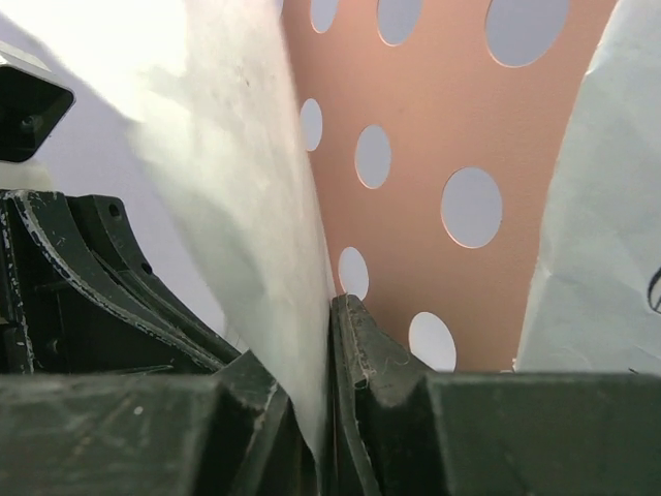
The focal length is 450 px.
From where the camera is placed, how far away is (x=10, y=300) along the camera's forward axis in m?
0.167

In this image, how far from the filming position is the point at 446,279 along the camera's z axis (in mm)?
151

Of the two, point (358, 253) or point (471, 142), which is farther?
point (358, 253)

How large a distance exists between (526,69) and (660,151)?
2.02 inches

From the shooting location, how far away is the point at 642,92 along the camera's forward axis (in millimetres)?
75

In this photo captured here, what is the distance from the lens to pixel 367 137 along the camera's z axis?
18.6cm

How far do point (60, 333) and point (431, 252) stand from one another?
5.82 inches

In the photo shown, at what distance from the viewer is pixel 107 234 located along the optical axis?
7.99 inches

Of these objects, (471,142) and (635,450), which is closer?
(635,450)

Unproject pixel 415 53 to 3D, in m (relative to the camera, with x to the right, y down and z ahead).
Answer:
(0.029, -0.067, 0.153)

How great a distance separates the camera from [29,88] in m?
0.186

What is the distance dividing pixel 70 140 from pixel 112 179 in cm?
7.3

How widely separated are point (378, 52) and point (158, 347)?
0.142 meters

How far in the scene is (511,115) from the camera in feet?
0.397

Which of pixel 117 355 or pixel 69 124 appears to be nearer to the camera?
pixel 117 355

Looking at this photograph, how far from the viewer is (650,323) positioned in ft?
0.263

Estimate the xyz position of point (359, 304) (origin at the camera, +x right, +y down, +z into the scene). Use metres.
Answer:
(0.009, 0.016, 0.130)
